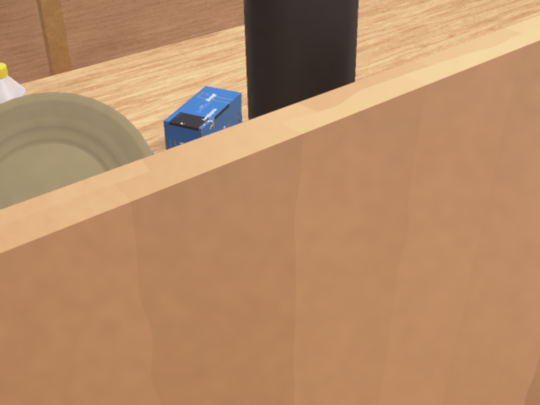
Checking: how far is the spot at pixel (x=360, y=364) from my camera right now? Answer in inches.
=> 13.6
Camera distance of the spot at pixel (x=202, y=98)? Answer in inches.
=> 41.4
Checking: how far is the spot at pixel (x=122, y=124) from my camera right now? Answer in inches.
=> 26.6
